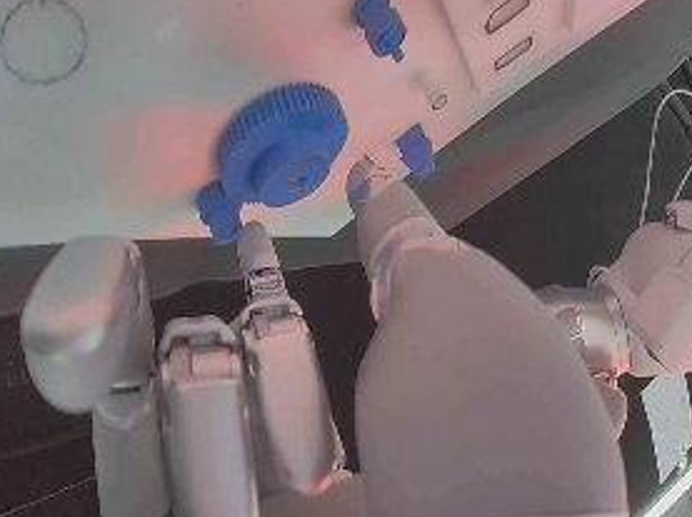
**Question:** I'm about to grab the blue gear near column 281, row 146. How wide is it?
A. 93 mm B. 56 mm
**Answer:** B.

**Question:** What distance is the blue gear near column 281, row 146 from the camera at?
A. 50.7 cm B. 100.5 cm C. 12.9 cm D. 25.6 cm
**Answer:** C.

